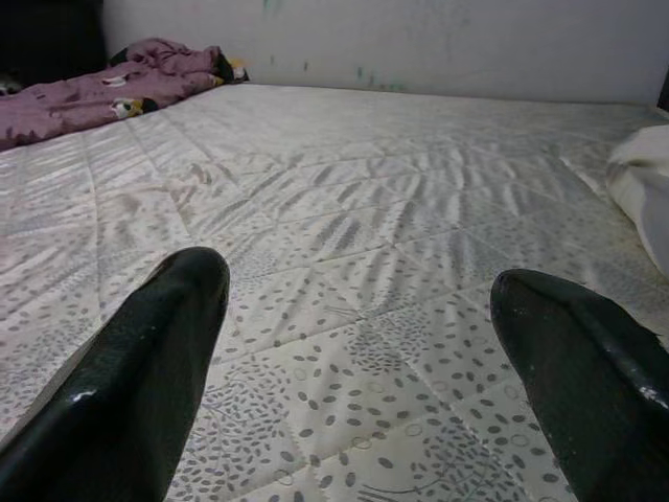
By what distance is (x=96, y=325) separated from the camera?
349 mm

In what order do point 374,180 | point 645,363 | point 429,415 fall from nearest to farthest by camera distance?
point 645,363 → point 429,415 → point 374,180

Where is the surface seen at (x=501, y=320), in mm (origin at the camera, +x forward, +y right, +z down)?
(98, 38, 17)

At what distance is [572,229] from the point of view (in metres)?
0.523

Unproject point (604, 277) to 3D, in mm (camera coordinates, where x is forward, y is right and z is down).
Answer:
(429, 271, 29)

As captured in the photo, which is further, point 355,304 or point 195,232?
point 195,232

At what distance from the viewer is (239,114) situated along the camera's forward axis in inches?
41.51

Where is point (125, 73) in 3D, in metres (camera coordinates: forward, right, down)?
(1.334, -0.674, -0.556)

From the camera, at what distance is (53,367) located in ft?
1.010

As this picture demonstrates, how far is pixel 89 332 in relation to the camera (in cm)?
34.1

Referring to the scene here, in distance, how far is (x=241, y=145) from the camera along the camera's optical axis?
807 millimetres

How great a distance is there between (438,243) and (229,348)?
10.48 inches

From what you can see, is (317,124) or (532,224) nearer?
(532,224)

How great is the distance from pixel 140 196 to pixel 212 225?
15.8 centimetres

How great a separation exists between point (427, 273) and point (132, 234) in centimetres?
34.0

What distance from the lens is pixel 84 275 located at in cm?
41.6

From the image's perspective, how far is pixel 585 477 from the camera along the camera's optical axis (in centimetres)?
6.8

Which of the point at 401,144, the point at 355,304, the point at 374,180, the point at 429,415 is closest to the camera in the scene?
the point at 429,415

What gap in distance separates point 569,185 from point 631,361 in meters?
0.686

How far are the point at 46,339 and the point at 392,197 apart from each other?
43.3cm

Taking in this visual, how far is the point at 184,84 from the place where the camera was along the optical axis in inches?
49.15

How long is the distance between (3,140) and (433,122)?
880 millimetres

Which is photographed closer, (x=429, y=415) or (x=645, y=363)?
(x=645, y=363)
